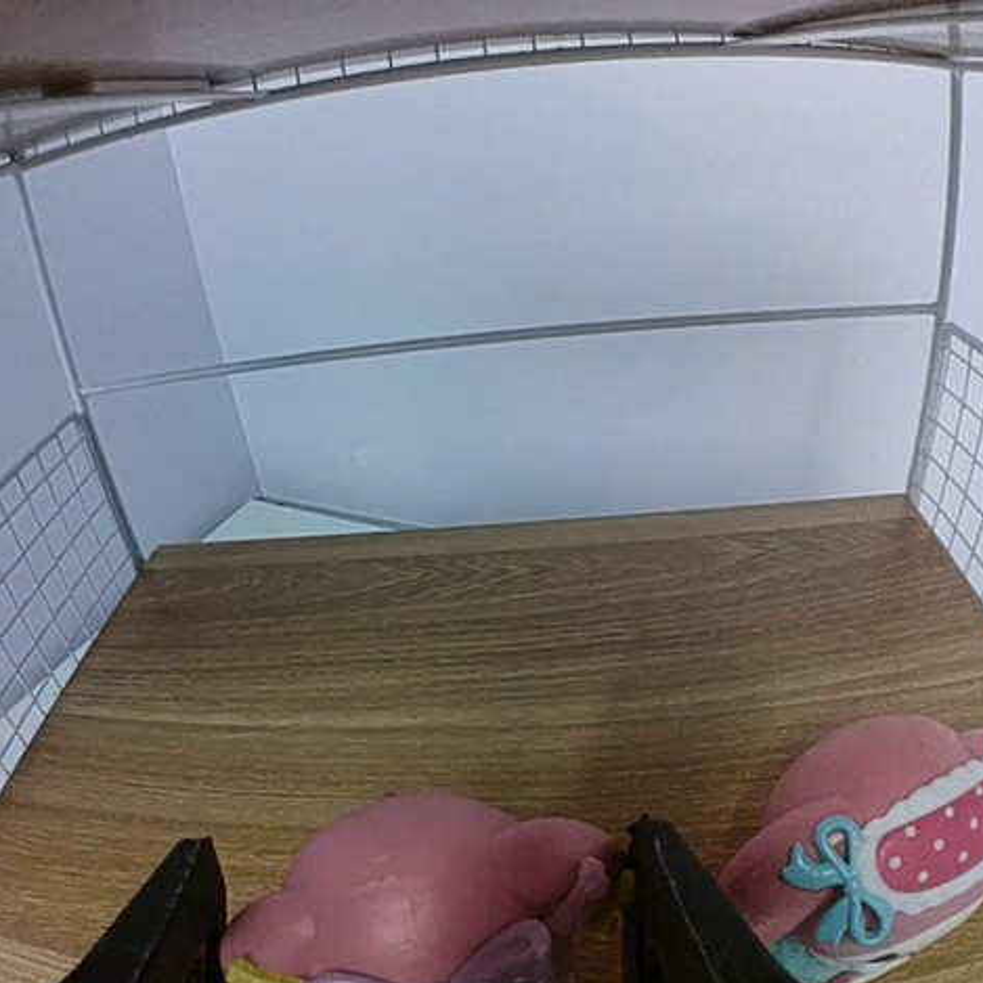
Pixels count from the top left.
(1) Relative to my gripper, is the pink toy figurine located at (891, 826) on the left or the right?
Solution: right
